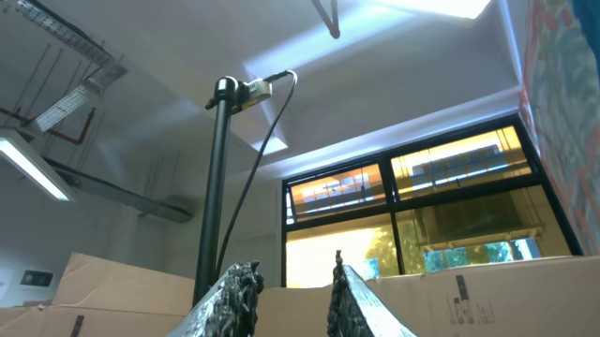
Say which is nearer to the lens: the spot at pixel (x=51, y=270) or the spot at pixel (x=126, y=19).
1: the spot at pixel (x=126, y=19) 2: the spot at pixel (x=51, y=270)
1
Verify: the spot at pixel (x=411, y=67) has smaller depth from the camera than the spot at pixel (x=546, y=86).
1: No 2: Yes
1
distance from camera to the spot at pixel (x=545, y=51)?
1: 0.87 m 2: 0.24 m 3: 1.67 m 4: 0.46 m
3
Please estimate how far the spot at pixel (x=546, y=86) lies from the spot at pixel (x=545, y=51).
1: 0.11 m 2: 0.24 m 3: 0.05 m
2
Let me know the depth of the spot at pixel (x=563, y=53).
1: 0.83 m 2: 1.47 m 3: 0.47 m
2
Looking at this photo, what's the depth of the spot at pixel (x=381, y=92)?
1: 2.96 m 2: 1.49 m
1
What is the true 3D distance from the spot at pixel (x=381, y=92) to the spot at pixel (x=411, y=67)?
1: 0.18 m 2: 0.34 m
2
